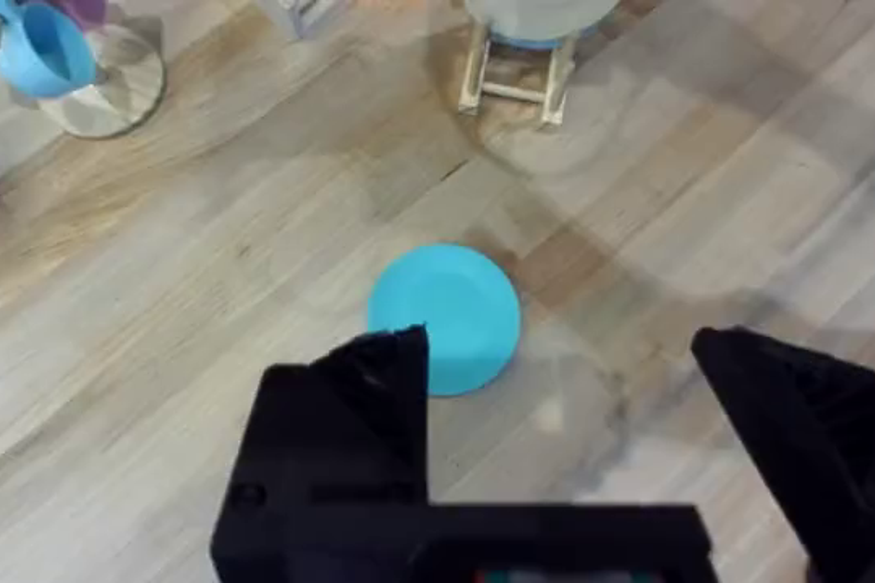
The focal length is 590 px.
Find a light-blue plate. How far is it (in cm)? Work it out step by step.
Location: (444, 290)
Endpoints: (396, 259), (501, 369)
Span in the image = sqrt((501 - 396)^2 + (369 - 259)^2) = 152 px
Real span ≈ 11.5 cm
Depth = focal length * real span / span in the image = 590 * 11.5 / 152 = 44.6 cm
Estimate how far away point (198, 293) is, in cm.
45.0
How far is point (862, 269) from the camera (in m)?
0.466
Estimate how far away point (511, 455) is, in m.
0.430
